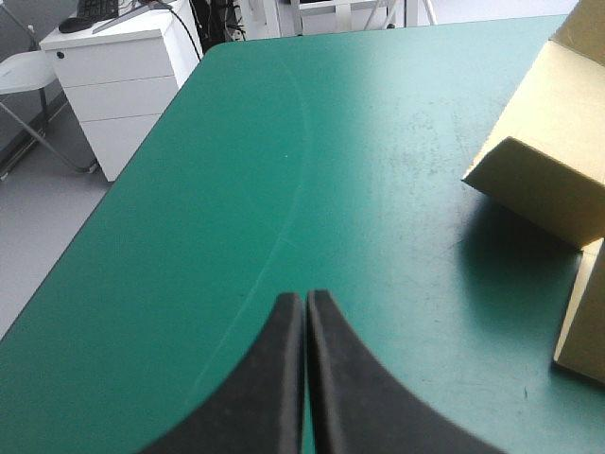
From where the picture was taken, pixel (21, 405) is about 12.3 in away.
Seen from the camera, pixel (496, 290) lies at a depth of 13.0 in.
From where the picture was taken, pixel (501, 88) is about 21.2 in away.
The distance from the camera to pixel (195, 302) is 14.1 in.
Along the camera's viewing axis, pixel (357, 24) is 105.0 in out.
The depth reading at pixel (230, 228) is 16.4 in.
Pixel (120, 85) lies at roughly 63.0 in from the camera.
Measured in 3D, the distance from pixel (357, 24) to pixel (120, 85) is 61.0 in.
